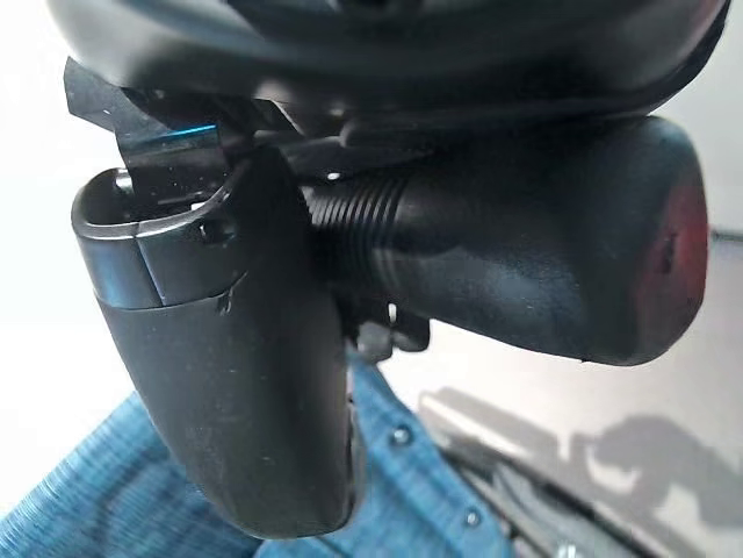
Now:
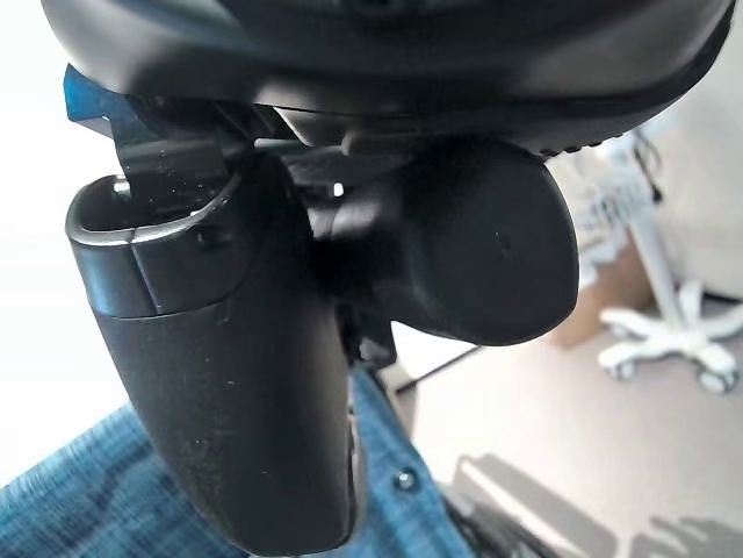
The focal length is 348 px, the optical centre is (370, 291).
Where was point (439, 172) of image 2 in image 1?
moved
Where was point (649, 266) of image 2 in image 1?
hidden
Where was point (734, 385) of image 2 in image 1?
hidden
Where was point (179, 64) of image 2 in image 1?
on the gripper
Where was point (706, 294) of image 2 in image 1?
hidden
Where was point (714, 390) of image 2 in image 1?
hidden
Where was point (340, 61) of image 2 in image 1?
on the gripper
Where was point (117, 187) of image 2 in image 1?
on the gripper
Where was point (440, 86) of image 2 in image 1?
on the gripper
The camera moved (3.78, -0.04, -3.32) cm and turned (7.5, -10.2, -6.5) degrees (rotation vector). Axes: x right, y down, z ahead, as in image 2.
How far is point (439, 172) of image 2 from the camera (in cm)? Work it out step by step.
Same point in image 1: it moved, so can't triangulate
Estimated depth ≈ 6.4 cm
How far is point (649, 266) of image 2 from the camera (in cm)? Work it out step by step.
Same point in image 1: hidden, so can't triangulate
Estimated depth ≈ 88.3 cm
